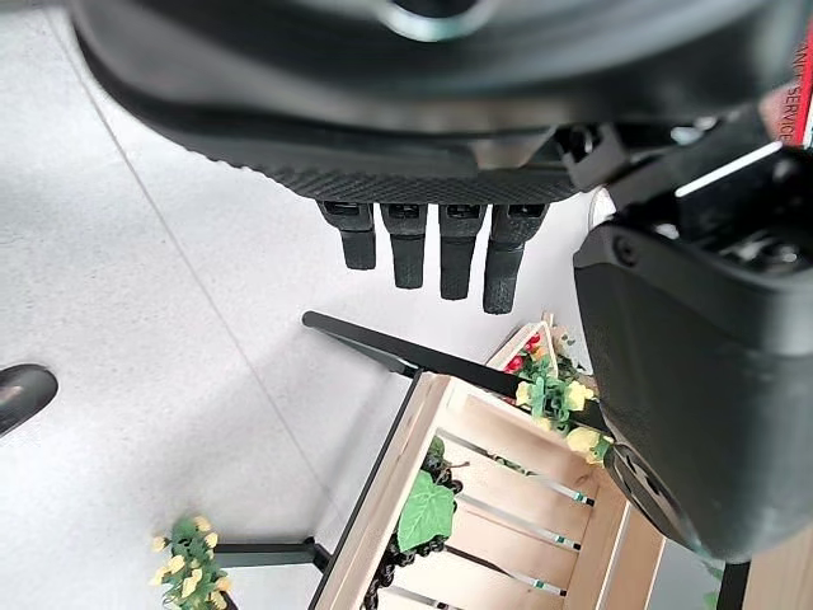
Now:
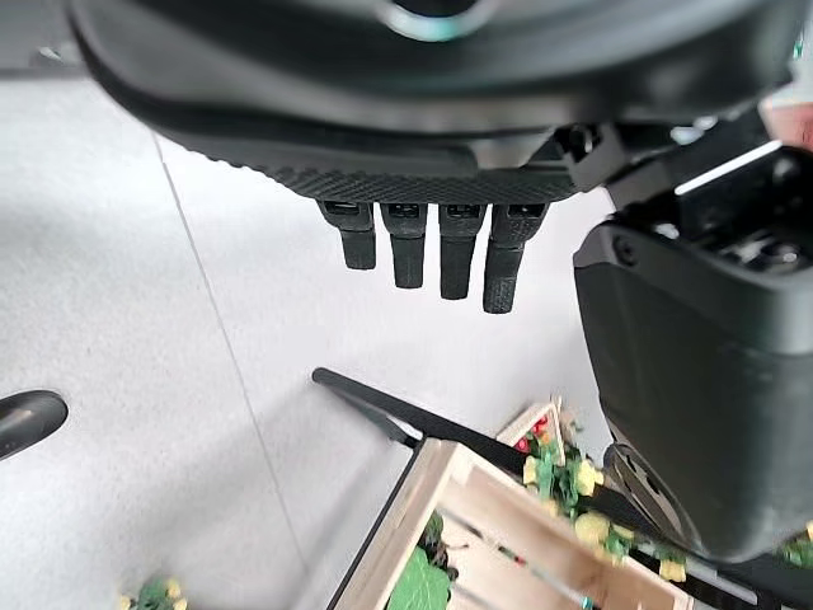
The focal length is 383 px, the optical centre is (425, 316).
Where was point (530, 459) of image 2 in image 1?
[522, 384]
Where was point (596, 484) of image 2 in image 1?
[586, 400]
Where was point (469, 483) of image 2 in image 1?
[465, 409]
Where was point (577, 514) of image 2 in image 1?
[569, 428]
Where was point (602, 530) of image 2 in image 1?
[593, 439]
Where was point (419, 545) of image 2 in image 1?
[423, 468]
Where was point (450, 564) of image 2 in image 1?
[454, 478]
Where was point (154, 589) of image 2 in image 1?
[184, 527]
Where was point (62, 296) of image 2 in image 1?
[22, 268]
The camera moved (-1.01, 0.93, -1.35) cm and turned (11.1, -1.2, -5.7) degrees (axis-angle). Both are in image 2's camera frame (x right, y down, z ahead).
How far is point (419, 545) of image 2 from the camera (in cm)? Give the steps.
In image 1: (423, 468)
Lens distortion: small
Corrected for the turn = (423, 468) rotated by (-11.1, 1.2, 5.7) degrees = (411, 561)
Disparity in y = 561 − 545 = 16 px
Pixels from centre = 561 − 316 = 245 px
Depth = (focal length × move down − pixels from centre × move ahead) / disparity = (383 × 0.93 − 245 × (-1.35)) / 16 = (356.19 − (-330.75)) / 16 = 686.94 / 16 = 42.9 cm
